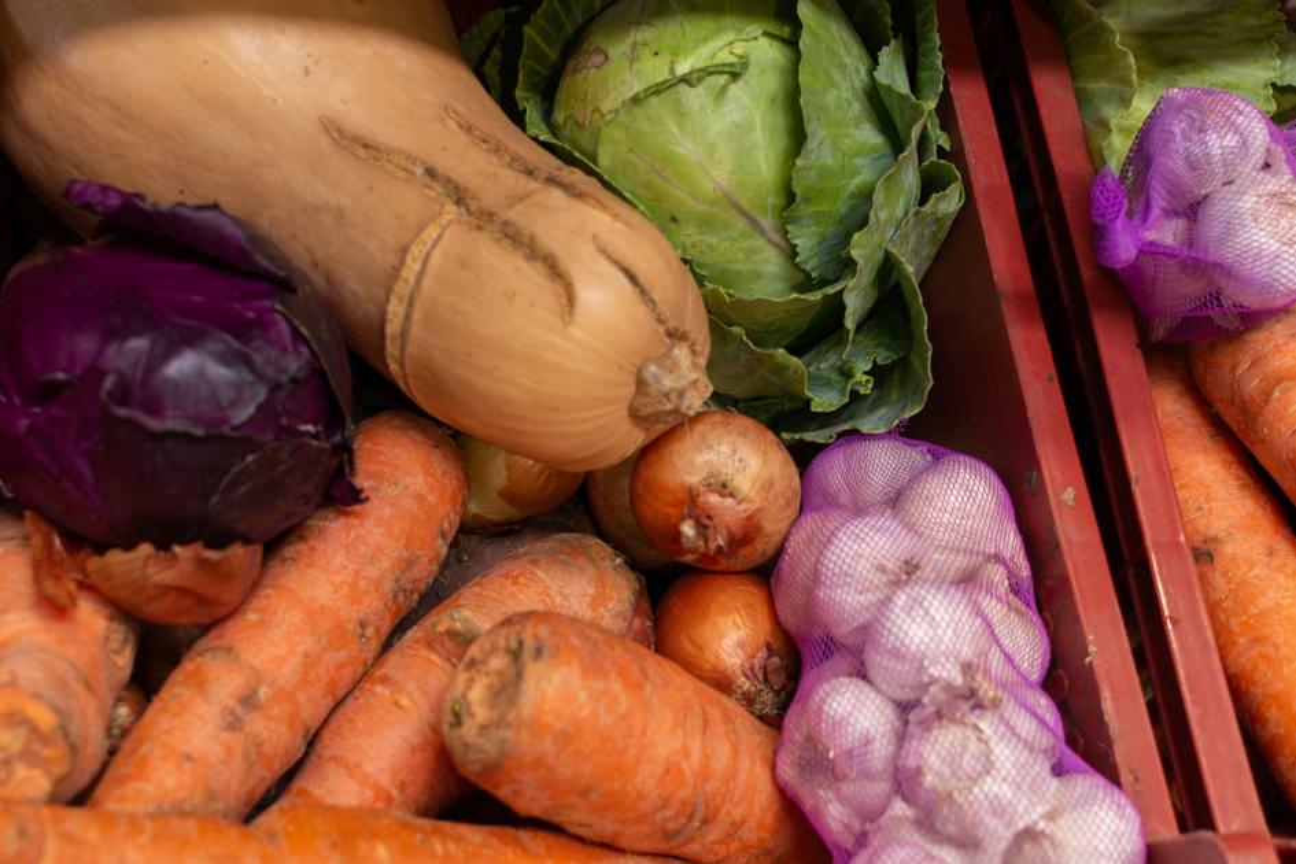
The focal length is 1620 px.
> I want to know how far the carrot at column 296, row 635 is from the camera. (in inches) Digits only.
24.8
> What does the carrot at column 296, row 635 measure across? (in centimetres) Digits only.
5.2
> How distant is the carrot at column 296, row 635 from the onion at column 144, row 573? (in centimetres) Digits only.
7.4
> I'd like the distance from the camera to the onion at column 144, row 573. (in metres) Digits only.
0.577
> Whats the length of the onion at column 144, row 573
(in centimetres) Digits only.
8.0
